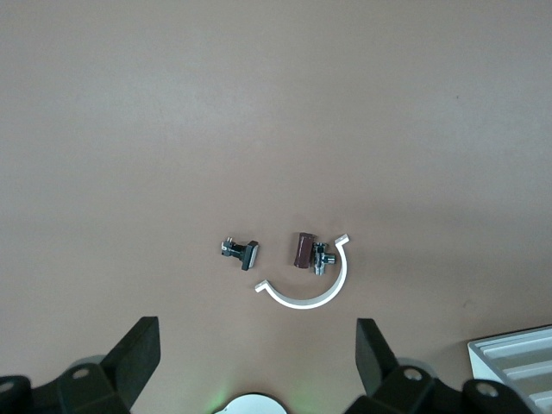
### Range to the point at x=40, y=90, in centimetres?
Looks like 59.9 cm.

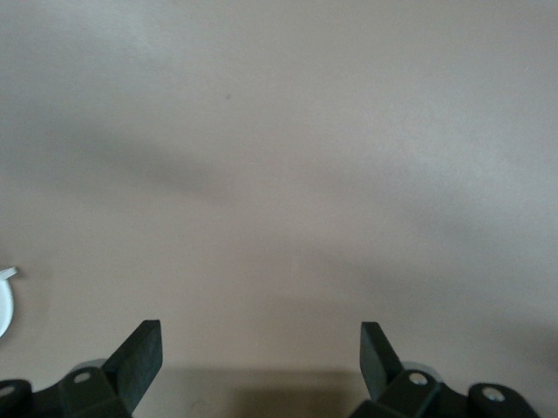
### Range to the point at x=339, y=36, in centimetres?
Looks like 31.2 cm.

